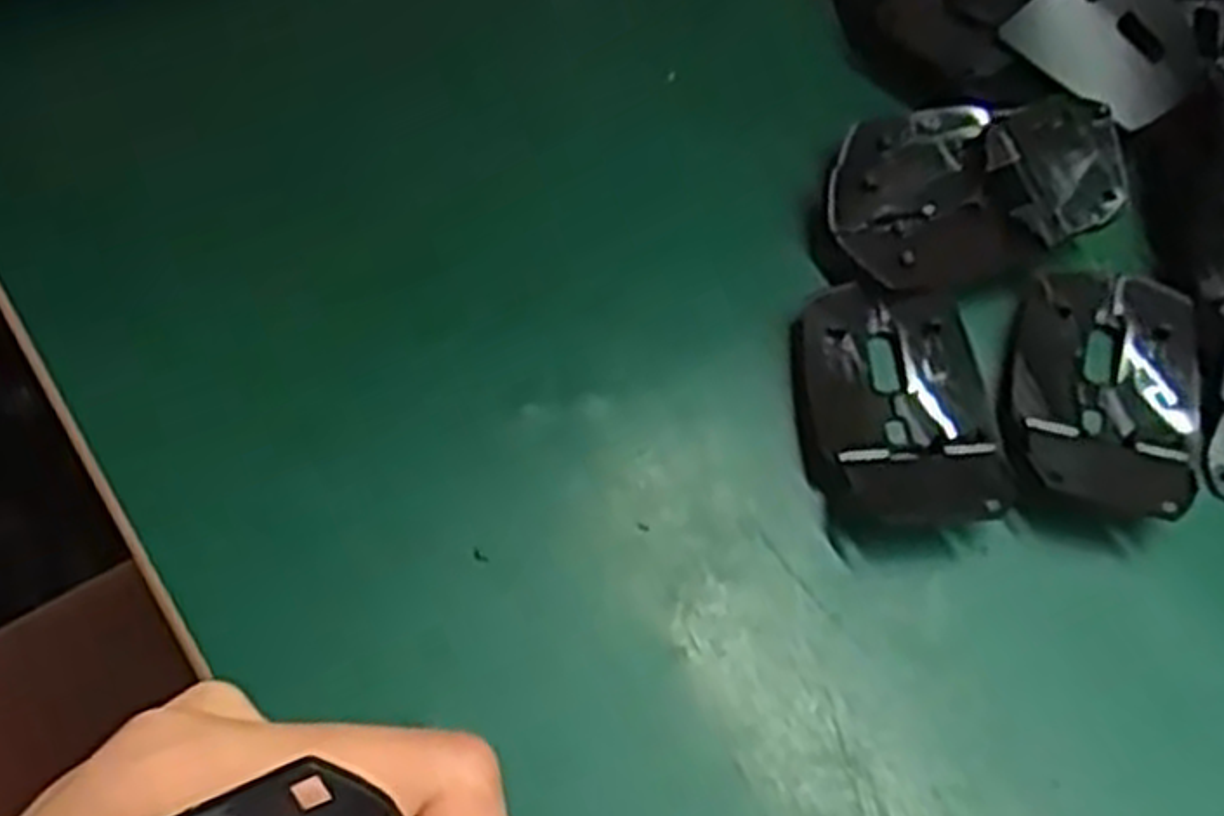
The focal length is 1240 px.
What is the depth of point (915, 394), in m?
0.35
